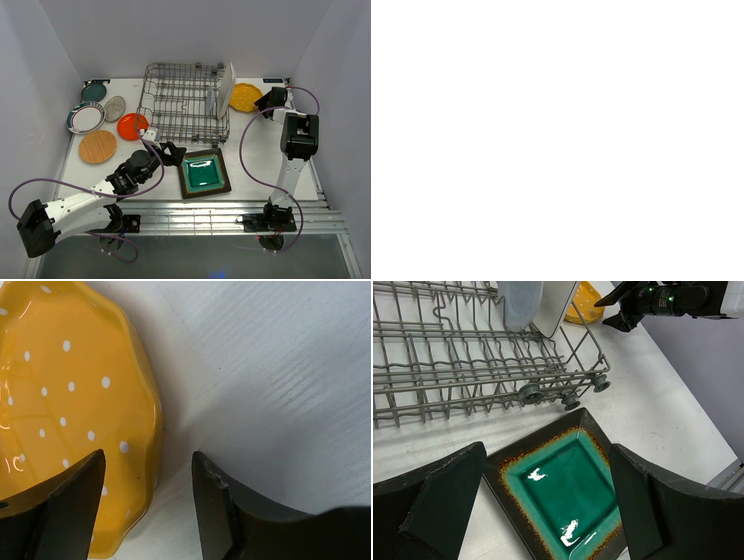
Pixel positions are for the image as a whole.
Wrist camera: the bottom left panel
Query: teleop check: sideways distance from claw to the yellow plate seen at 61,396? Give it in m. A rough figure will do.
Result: Left by 0.06 m
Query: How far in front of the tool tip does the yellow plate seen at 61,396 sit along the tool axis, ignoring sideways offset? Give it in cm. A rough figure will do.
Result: 6 cm
